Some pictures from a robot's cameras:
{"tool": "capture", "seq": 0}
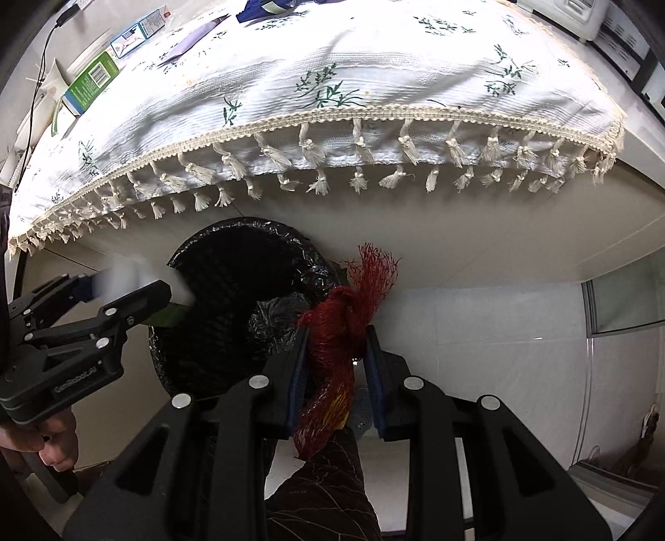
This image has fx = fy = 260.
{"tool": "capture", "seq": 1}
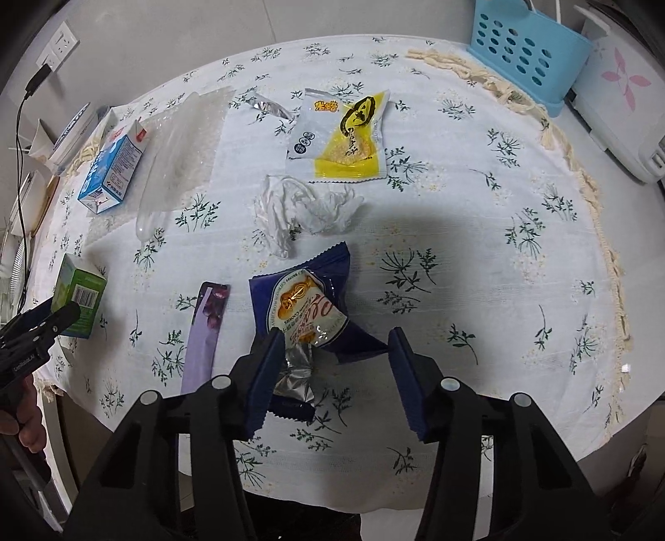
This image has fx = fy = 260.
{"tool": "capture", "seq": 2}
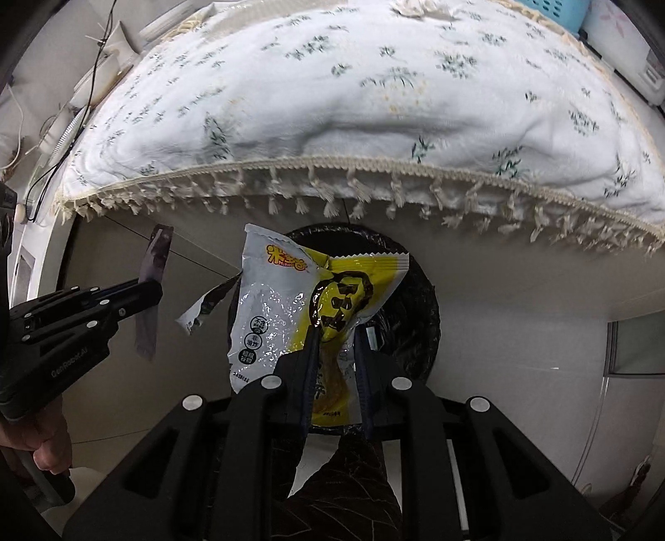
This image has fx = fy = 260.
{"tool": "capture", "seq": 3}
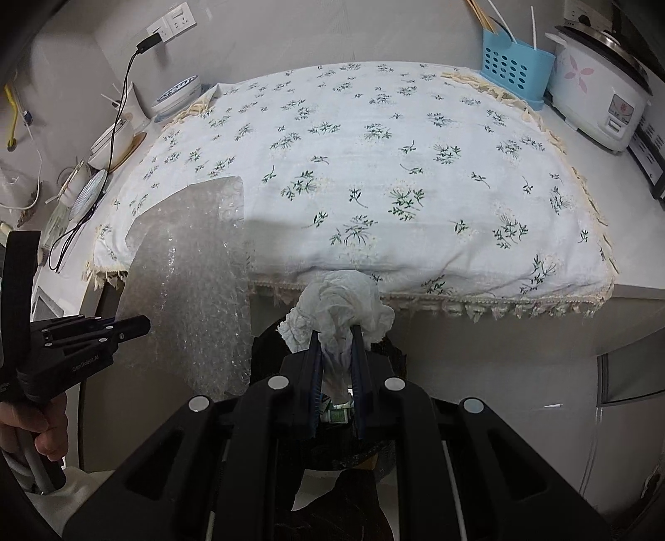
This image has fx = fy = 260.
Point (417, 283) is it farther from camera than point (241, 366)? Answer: Yes.
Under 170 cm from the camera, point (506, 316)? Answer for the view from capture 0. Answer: Yes.
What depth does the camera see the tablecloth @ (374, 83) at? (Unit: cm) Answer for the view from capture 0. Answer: 10.6 cm.
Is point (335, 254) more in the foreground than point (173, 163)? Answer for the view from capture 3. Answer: Yes.
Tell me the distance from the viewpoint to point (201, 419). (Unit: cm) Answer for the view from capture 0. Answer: 6.1 cm.
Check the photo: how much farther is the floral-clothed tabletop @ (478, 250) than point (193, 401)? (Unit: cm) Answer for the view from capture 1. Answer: 9.5 cm.
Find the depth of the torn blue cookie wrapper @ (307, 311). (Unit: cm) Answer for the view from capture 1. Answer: 12.4 cm.
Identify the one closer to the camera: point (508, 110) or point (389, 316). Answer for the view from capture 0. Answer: Point (508, 110).
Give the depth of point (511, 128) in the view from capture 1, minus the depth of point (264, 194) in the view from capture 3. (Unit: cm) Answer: -9.8 cm.
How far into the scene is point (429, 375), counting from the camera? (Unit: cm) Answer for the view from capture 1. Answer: 8.0 cm.
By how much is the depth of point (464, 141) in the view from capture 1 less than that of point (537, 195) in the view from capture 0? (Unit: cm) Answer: 4.5 cm.
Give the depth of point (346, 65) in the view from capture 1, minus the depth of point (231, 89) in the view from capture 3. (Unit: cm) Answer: -28.0 cm.
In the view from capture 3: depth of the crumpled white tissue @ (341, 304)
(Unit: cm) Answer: 12.5 cm.
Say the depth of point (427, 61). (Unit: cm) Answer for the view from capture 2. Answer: 13.2 cm.
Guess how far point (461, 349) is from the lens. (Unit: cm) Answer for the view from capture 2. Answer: 81.5 cm.
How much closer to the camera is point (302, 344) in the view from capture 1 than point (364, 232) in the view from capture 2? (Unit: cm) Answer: 20.3 cm.
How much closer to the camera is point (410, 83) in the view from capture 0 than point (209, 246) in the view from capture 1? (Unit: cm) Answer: 7.8 cm.
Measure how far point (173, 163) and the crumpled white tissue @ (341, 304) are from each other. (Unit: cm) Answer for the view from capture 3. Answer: 46.6 cm.
